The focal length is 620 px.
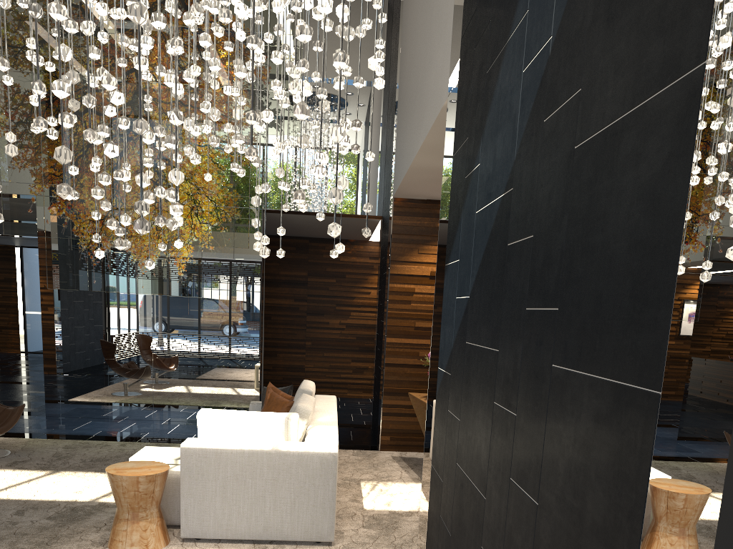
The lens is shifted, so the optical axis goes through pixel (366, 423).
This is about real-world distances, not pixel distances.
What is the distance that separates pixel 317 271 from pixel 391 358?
4562 millimetres

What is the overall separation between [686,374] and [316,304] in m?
10.2

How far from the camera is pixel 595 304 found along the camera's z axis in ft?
4.65

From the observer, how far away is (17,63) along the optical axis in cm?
658

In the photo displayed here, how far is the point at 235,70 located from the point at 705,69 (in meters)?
1.46

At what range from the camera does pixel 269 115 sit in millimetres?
2228

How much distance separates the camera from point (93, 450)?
21.2 feet

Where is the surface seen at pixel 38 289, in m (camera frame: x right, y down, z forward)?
(-8.81, -3.59, 16.57)

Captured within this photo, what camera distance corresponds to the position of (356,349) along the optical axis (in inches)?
440

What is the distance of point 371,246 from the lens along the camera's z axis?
10853 mm

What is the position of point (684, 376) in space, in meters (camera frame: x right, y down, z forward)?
(0.54, -0.08, 1.05)

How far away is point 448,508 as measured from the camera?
118 inches

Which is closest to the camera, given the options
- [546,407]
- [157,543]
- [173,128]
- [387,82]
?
[546,407]

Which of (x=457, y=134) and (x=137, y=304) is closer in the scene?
(x=457, y=134)

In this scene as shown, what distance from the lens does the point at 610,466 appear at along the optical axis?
1.31 metres

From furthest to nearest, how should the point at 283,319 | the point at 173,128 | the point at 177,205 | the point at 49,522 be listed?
the point at 283,319, the point at 173,128, the point at 49,522, the point at 177,205

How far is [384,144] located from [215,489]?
558 centimetres

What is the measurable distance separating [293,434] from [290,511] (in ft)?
1.74

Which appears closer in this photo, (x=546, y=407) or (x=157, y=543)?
(x=546, y=407)

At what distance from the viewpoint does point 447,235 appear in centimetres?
333

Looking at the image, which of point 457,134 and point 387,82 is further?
point 387,82

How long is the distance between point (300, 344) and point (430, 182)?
5682 mm

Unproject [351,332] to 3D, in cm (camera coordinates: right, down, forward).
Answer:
(-26, -163, 1108)
